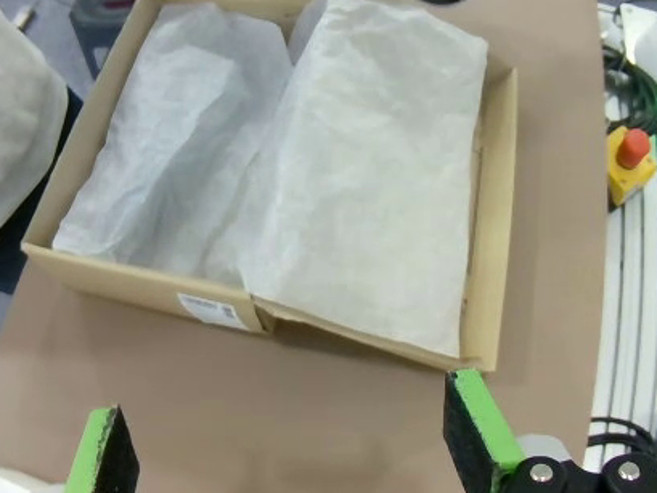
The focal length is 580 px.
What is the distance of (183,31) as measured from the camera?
1.877 feet

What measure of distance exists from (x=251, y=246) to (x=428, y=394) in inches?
8.56

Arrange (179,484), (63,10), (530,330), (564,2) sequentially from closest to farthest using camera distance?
1. (179,484)
2. (530,330)
3. (564,2)
4. (63,10)

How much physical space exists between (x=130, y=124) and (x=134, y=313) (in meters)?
0.190

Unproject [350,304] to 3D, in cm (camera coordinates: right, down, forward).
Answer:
(1.9, 4.8, 48.0)

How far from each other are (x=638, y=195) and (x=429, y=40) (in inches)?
14.53

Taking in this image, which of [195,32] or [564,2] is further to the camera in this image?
[564,2]

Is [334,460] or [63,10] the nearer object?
[334,460]

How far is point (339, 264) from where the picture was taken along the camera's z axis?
1.590 ft

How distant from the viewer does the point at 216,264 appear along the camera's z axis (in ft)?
1.882

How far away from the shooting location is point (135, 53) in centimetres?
57.5

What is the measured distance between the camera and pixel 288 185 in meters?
0.483

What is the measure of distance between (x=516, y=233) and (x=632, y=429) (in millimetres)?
277

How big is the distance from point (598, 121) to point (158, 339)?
549mm

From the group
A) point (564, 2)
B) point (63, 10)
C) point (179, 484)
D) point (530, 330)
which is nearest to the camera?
point (179, 484)

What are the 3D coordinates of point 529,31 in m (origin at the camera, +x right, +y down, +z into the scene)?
(0.259, -0.271, 0.677)

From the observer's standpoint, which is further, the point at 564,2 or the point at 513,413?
the point at 564,2

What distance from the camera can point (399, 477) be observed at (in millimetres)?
502

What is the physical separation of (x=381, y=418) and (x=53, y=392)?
1.071ft

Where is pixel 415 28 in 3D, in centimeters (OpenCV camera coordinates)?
(9.0, -22.0, 55.6)

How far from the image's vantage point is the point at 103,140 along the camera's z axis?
21.76 inches

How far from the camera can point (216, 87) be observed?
544mm

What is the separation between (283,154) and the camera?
0.491 m
